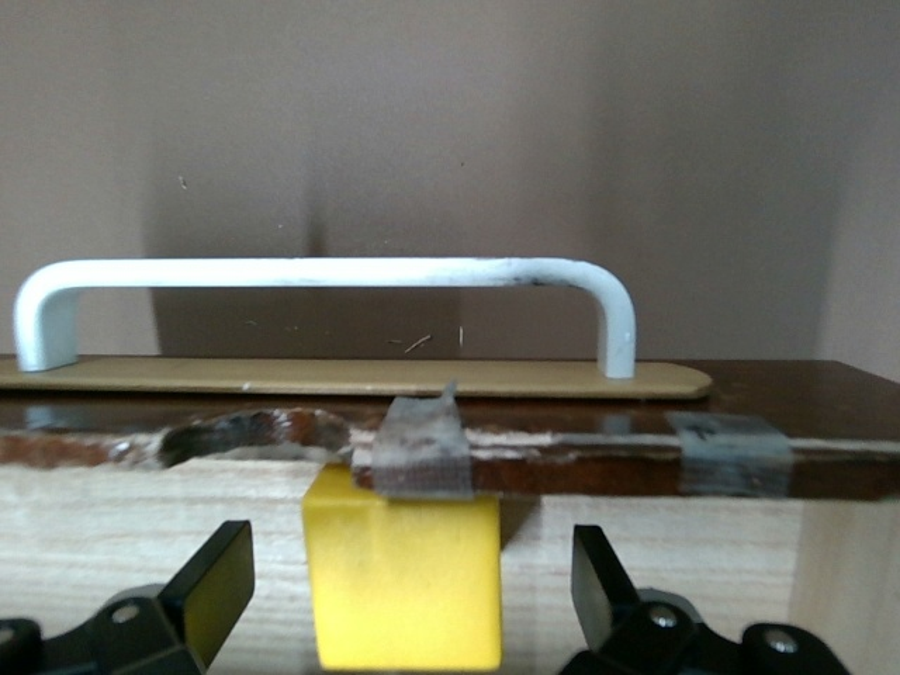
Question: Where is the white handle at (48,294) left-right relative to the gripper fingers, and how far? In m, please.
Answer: Looks like 0.099 m left.

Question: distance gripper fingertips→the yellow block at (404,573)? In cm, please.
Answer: Close to 2.7 cm.

